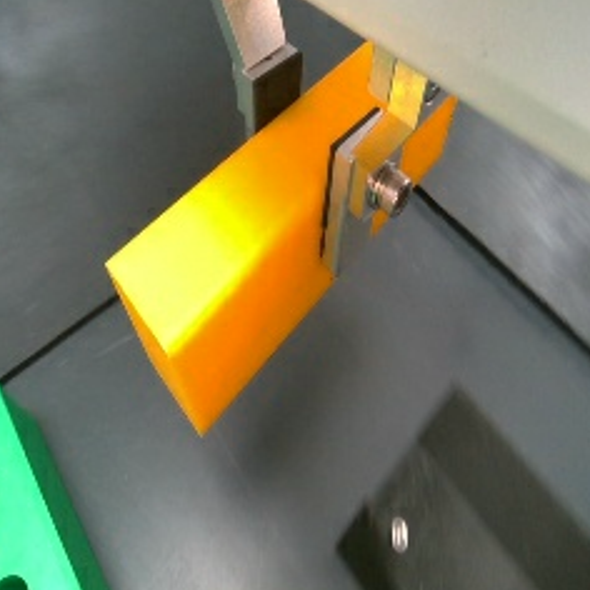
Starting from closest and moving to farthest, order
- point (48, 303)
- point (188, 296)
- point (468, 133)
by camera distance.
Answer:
1. point (188, 296)
2. point (48, 303)
3. point (468, 133)

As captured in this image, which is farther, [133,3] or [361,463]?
[133,3]

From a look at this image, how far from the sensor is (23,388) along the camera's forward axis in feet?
0.898

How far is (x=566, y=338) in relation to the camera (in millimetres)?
320

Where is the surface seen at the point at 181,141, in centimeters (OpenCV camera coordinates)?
(-9.3, -9.5, 31.7)

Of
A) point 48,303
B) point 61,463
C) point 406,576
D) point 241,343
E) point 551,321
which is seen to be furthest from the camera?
point 551,321

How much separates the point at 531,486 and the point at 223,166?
224 mm

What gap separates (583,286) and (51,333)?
40.8 cm

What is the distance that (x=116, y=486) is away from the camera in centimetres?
25.0

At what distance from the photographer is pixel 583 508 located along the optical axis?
26.3cm

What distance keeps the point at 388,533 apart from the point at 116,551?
167 millimetres

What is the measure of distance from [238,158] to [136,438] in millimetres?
191

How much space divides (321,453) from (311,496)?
22 millimetres

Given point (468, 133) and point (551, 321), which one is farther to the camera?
point (468, 133)

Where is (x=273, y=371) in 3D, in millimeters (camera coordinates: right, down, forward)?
(-16, 43, 292)

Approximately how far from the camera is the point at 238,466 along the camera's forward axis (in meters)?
0.261

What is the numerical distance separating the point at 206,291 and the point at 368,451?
7.66 inches

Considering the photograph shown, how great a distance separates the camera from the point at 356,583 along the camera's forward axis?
23.5 centimetres

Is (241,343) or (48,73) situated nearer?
(241,343)

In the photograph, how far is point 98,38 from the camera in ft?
0.912

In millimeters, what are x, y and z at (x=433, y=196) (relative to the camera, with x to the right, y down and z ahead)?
(129, -69, 368)

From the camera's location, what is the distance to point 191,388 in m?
0.120

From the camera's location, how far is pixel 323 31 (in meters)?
0.377
